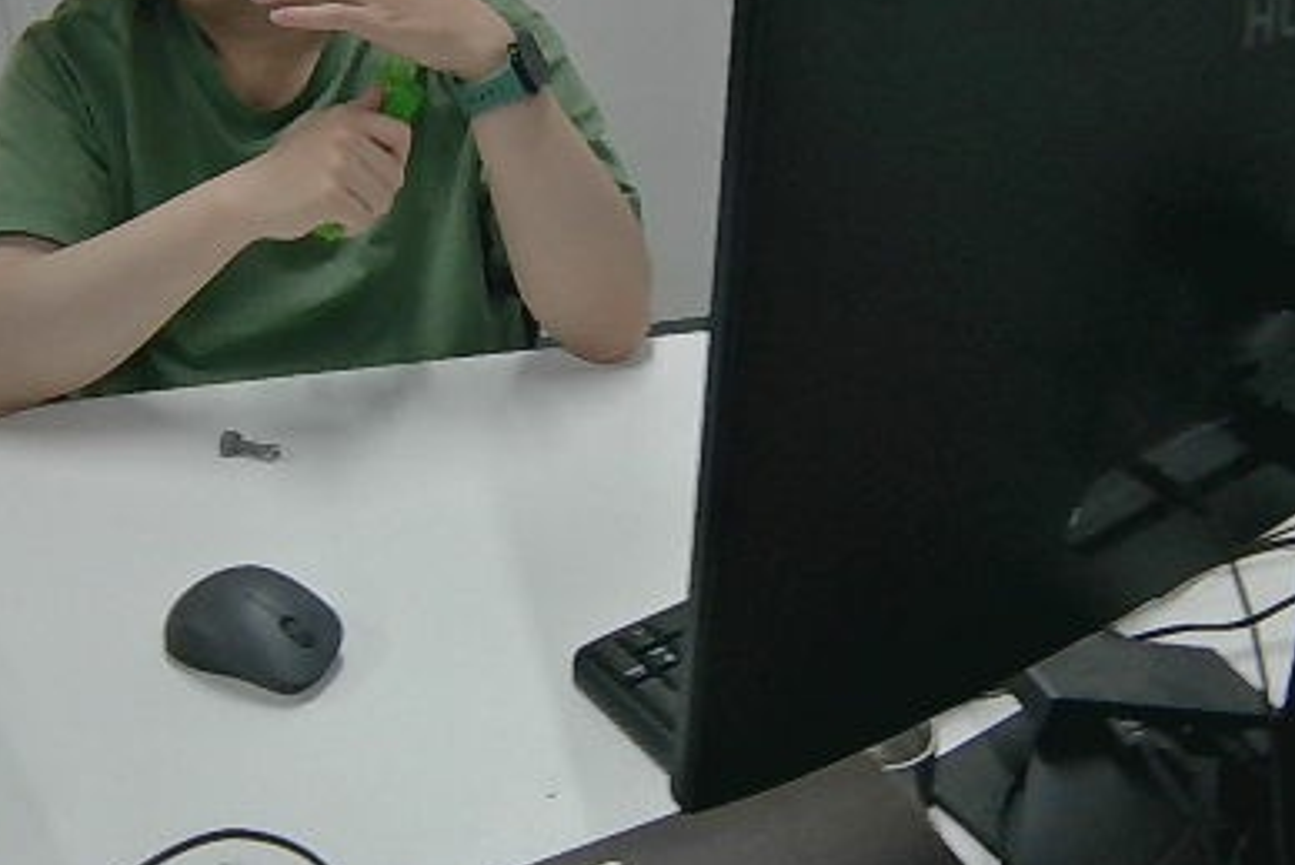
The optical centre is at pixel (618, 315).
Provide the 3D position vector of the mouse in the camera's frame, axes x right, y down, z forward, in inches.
(-7.9, 6.6, 33.1)
